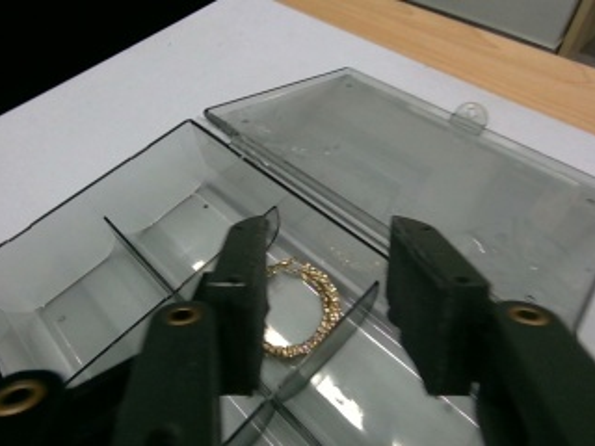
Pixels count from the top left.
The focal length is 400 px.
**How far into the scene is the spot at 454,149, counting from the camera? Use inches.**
9.0 inches

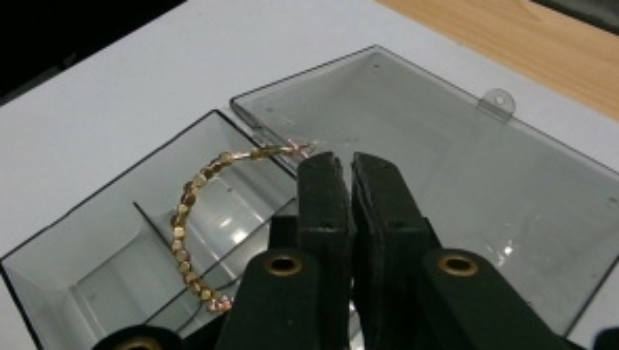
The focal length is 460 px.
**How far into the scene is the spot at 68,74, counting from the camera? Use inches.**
13.3 inches

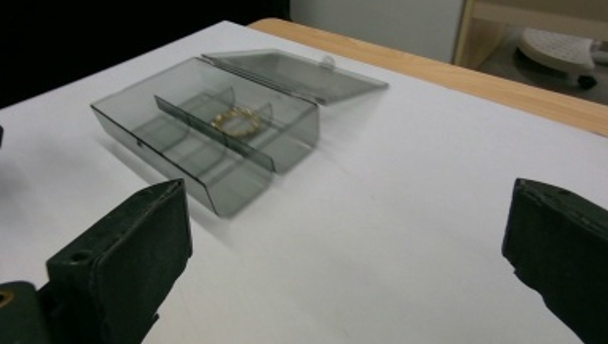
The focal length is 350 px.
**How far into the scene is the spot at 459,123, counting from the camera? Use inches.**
13.1 inches

